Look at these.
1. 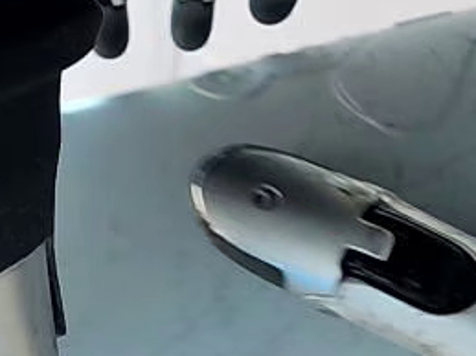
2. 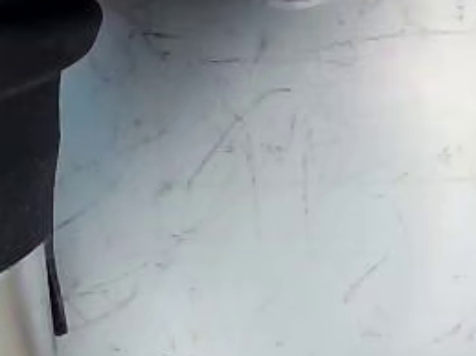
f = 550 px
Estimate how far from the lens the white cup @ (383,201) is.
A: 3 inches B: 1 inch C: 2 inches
A
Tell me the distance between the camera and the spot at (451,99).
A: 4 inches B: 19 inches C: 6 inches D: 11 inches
A
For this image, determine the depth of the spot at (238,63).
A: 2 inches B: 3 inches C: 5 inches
B
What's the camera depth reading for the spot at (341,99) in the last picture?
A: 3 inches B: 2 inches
A
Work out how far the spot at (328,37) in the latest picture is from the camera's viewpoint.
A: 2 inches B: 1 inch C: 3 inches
C
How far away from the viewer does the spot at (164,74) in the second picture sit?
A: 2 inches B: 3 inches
B
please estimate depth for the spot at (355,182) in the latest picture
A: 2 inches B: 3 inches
B
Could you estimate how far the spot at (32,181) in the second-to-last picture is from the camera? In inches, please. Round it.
2 inches
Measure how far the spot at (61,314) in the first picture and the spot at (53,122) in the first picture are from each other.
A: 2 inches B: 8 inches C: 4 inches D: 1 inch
A
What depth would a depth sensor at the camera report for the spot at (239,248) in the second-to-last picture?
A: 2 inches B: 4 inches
B
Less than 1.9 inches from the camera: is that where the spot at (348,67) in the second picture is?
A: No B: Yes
A
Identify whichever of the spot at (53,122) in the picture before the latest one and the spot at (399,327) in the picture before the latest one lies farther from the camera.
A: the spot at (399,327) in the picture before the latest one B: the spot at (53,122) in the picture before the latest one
A
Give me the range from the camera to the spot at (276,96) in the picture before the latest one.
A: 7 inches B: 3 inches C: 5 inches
C
